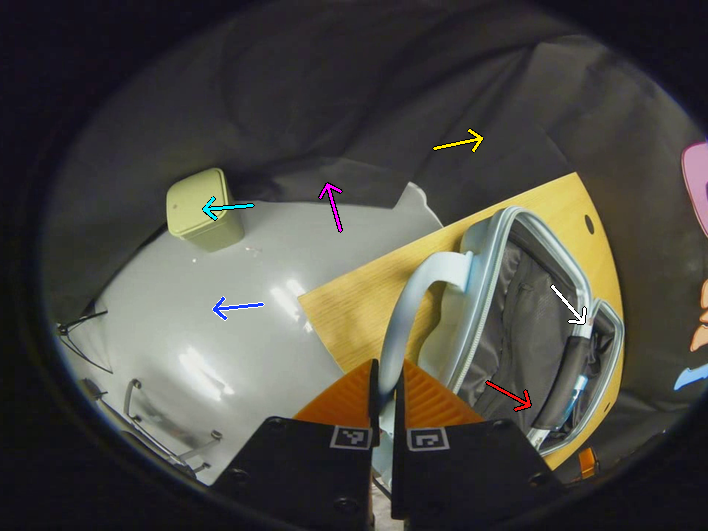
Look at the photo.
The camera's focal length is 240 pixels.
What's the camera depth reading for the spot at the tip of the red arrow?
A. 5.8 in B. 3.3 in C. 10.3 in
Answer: A.
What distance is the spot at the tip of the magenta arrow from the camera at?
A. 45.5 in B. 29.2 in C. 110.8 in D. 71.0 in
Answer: B.
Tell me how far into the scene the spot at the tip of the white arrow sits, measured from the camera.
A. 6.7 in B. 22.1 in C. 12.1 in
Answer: A.
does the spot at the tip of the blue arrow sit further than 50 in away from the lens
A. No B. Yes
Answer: A.
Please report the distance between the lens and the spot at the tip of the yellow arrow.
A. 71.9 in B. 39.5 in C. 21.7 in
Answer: C.
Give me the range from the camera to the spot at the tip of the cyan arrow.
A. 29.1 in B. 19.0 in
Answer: B.
